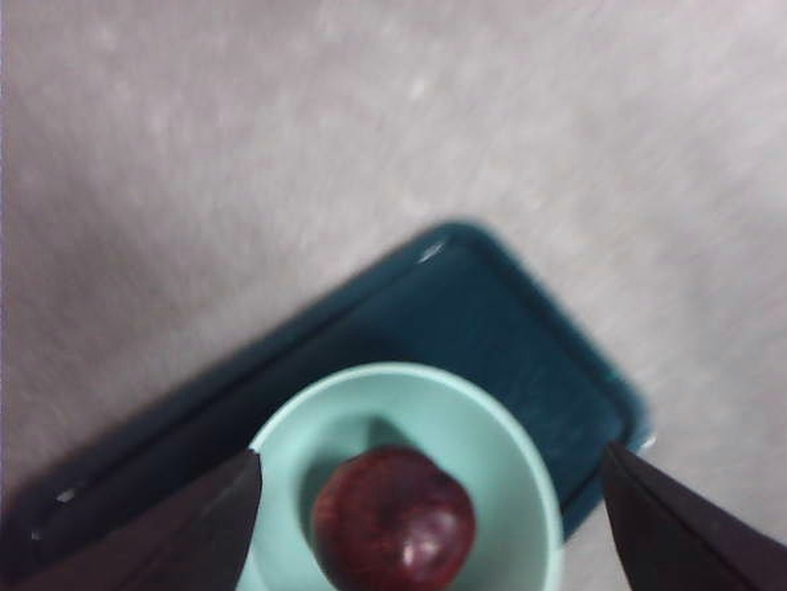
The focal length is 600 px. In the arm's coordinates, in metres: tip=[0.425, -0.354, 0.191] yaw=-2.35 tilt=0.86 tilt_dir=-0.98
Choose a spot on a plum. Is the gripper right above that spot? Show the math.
Plum: at (394, 528)
Going straight down, the gripper lands at: (371, 536)
Offset right in the image ≈ 0.007 m
Offset up in the image ≈ 0.003 m
Image right, in the arm's axes = (cos(yaw), sin(yaw)) = (cos(-2.35), sin(-2.35)) = (-0.703, -0.711)
Image up, in the arm's axes = (-sin(yaw), cos(yaw)) = (0.711, -0.703)
Move = offset right × image right + offset up × image up = 0.007 × (-0.703, -0.711) + 0.003 × (0.711, -0.703) = (-0.003, -0.007) m
New position = tip + move = (0.425, -0.354) + (-0.003, -0.007) = (0.422, -0.361) m
Length of the move = √((-0.003)² + (-0.007)²) = 0.008 m
Lined up (within 0.02 m)? 0.008 < 0.02, so yes
